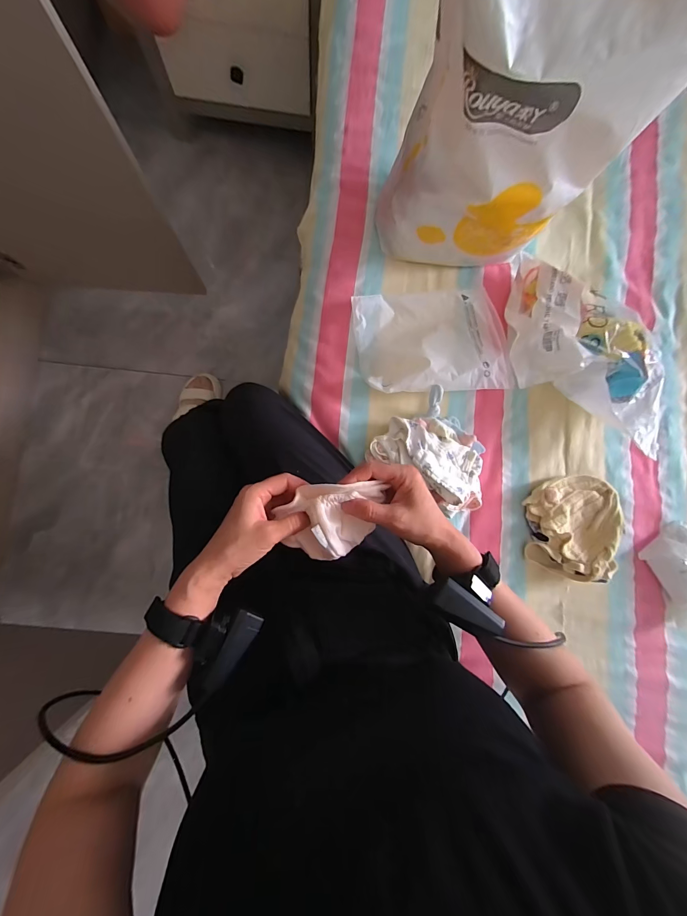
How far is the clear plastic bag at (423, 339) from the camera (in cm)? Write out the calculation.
Endpoints: (356, 348), (505, 337)
Actual span ≈ 25.1 cm
Span in the image = √((505 - 356)² + (348 - 337)²) = 149 px
Focal length ≈ 340 px
Distance from the camera = focal length × actual span / span in the image = 340 × 25.1 / 149 = 57.3 cm
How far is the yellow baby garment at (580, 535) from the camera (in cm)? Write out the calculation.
Endpoints: (574, 475), (575, 581)
Actual span ≈ 17.2 cm
Span in the image = √((575 - 574)² + (581 - 475)²) = 106 px
Distance from the camera = focal length × actual span / span in the image = 340 × 17.2 / 106 = 55.2 cm
